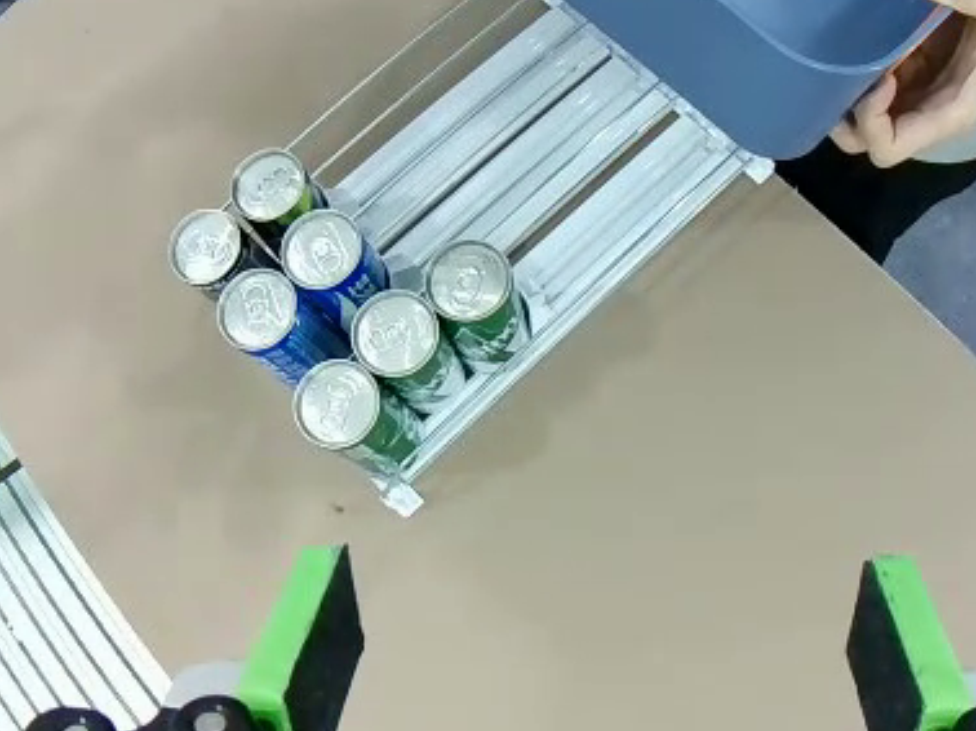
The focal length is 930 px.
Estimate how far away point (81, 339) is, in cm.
68.1
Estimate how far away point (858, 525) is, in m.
0.625
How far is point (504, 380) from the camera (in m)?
0.655
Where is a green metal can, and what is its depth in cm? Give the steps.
Pixel: (398, 342)
Opposite edges: (382, 378), (438, 321)
Size in pixels = √((438 − 382)² + (378 − 321)²) = 80 px
True size ≈ 4.6 cm
Distance from the camera = focal length × true size ÷ size in pixels = 930 × 4.6 ÷ 80 = 53.5 cm
